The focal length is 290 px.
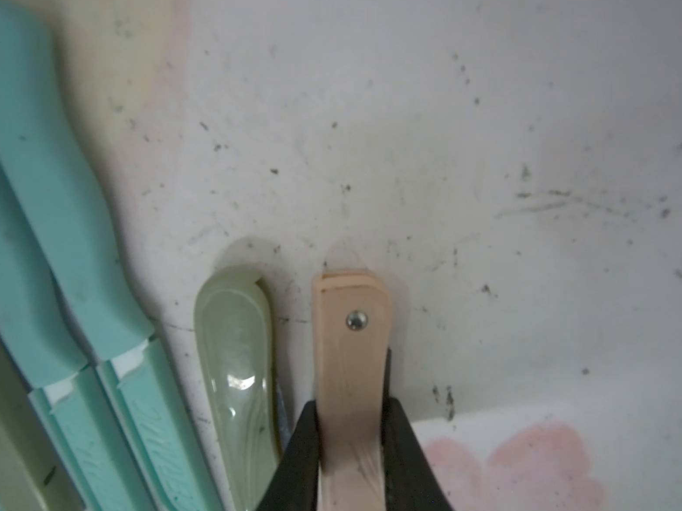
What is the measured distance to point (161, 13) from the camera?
6.9 centimetres

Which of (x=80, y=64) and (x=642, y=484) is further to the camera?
(x=642, y=484)

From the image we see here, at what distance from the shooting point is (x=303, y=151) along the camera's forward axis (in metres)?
0.075

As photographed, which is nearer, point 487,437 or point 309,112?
point 309,112

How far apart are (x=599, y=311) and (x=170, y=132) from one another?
0.124m

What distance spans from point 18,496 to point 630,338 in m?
0.210

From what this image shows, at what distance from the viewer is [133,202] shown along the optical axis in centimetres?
8.3

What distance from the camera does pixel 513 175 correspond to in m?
0.072

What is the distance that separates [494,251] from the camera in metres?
0.078

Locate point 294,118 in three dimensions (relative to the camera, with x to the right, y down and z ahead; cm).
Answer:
(-1.1, -3.2, 7.3)

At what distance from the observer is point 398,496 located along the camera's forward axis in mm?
69

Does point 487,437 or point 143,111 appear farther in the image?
point 487,437

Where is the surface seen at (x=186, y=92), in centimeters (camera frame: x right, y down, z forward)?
(-3.9, -3.8, 7.3)

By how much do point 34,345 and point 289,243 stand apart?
0.084 meters

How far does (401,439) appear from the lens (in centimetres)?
7.6

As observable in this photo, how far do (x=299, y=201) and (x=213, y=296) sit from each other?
0.033m

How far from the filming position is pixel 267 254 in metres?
0.084

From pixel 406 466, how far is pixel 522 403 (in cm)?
4.8

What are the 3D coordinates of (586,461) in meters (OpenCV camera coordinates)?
(0.081, 0.063, 0.096)

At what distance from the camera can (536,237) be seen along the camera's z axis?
76 millimetres

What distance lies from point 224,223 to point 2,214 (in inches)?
2.22
